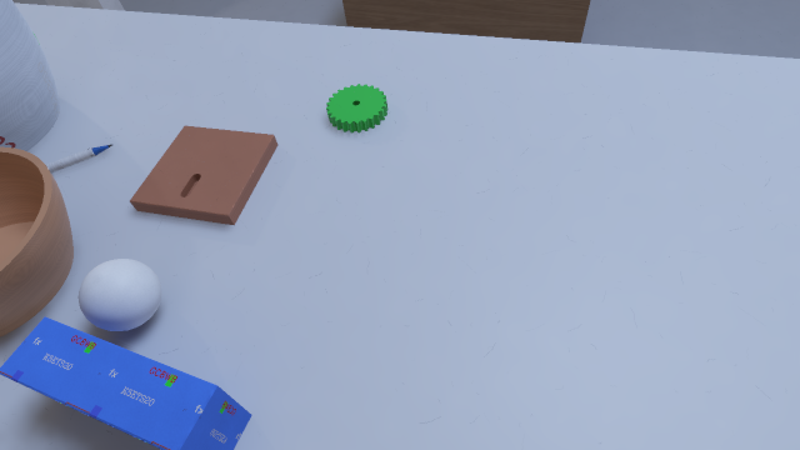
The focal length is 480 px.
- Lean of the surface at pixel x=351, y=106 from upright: 86 deg
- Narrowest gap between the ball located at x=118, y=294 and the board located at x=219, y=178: 5 centimeters
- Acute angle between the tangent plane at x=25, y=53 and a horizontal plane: 84 deg
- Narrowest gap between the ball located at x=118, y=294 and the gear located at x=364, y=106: 17 centimeters
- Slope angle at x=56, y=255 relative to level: 68 deg
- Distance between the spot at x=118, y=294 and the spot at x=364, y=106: 22 centimeters
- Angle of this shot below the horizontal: 53 deg
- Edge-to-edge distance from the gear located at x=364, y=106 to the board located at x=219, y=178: 5 centimeters
